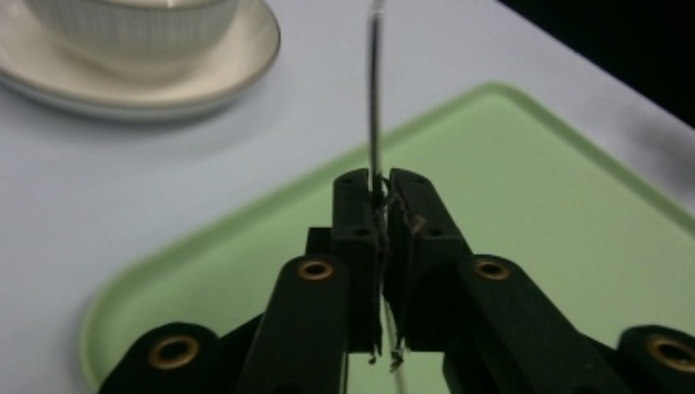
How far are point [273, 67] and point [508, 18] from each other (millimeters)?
They're about 369 millimetres apart.
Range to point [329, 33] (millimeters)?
About 361 millimetres from the camera.
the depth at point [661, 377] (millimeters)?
Close to 54 millimetres.
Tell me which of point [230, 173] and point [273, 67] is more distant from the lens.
I think point [273, 67].
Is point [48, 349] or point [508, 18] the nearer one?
point [48, 349]
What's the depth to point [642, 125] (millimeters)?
Estimated at 444 millimetres.
